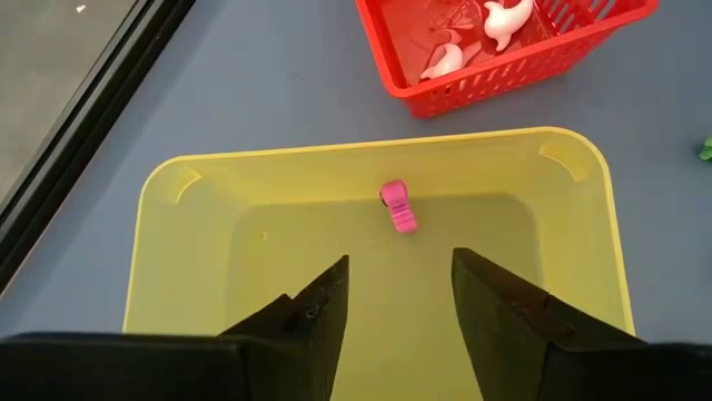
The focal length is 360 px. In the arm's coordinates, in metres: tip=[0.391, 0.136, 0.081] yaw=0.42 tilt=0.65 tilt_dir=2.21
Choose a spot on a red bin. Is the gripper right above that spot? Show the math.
Red bin: pixel (572, 20)
Going straight down, the gripper lands at: (406, 285)
Offset right in the image: about 0.094 m
Offset up in the image: about 0.134 m
Image right, in the arm's axes = (cos(yaw), sin(yaw)) = (cos(0.42), sin(0.42)) = (0.913, 0.408)
Image up, in the arm's axes = (-sin(yaw), cos(yaw)) = (-0.408, 0.913)
Move = offset right * image right + offset up * image up = 0.094 * (0.913, 0.408) + 0.134 * (-0.408, 0.913) = (0.031, 0.161) m
Target = tip + move = (0.391, 0.136) + (0.031, 0.161) = (0.422, 0.297) m
Distance to move = sqrt(0.031^2 + 0.161^2) = 0.164 m
Lined up (within 0.02 m)? 0.164 >= 0.02, so no
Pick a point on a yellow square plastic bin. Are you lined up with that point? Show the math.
Yellow square plastic bin: pixel (253, 216)
Going straight down, the gripper lands at: (406, 285)
Offset right in the image: about -0.089 m
Offset up in the image: about 0.041 m
Image right, in the arm's axes = (cos(yaw), sin(yaw)) = (cos(0.42), sin(0.42)) = (0.913, 0.408)
Image up, in the arm's axes = (-sin(yaw), cos(yaw)) = (-0.408, 0.913)
Move = offset right * image right + offset up * image up = -0.089 * (0.913, 0.408) + 0.041 * (-0.408, 0.913) = (-0.098, 0.001) m
Target = tip + move = (0.391, 0.136) + (-0.098, 0.001) = (0.293, 0.137) m
Distance to move = sqrt((-0.098)^2 + 0.001^2) = 0.098 m
Lined up (within 0.02 m)? 0.098 >= 0.02, so no
